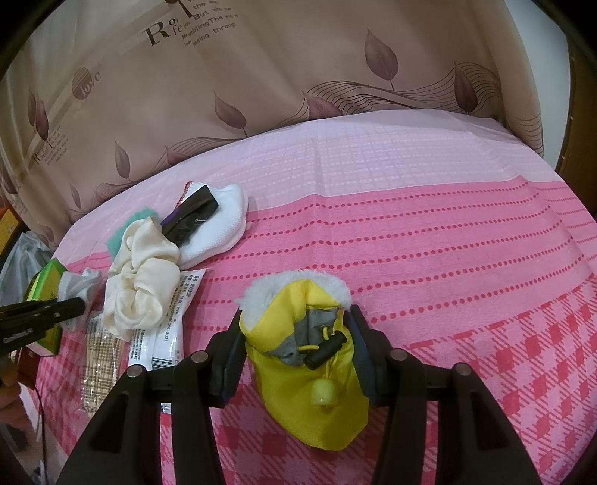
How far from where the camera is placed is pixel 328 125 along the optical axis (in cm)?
30.2

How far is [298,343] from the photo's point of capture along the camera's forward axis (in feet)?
0.29

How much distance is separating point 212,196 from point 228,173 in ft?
0.36

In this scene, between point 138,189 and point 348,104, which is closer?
point 348,104

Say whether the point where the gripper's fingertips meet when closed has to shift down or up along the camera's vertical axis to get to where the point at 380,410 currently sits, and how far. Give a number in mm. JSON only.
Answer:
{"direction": "down", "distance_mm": 40}

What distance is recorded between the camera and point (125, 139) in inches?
13.00

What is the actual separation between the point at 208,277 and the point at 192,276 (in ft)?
0.05

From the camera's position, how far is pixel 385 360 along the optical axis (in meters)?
0.07

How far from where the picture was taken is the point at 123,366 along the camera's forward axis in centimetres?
12.7

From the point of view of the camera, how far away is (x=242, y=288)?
0.15 meters

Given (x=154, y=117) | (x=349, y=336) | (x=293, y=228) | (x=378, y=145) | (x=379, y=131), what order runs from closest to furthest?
(x=349, y=336), (x=293, y=228), (x=378, y=145), (x=379, y=131), (x=154, y=117)

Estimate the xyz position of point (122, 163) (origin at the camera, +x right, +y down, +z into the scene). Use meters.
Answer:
(-0.388, -0.195, 0.369)

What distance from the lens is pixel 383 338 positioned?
85 mm

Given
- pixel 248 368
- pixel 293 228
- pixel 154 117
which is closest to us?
pixel 248 368

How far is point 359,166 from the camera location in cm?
21.8

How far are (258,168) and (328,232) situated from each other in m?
0.15

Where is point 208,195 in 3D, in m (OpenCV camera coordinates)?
(-0.081, -0.051, 0.191)

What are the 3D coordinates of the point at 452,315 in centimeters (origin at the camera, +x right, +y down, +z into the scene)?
(8.8, 3.6, 10.5)

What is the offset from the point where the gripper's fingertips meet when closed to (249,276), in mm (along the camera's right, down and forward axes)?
(-35, -19, 31)

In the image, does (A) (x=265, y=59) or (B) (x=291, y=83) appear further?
(B) (x=291, y=83)

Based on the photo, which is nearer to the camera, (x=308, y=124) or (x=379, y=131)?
(x=379, y=131)

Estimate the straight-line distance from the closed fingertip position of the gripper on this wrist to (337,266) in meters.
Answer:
0.04

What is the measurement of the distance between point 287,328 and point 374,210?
12.4cm

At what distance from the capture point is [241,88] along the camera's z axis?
0.902 feet

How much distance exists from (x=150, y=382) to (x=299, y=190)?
19.2cm

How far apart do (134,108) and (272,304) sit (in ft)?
1.51

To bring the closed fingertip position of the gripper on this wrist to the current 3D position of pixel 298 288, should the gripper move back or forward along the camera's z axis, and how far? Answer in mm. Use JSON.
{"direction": "back", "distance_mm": 34}
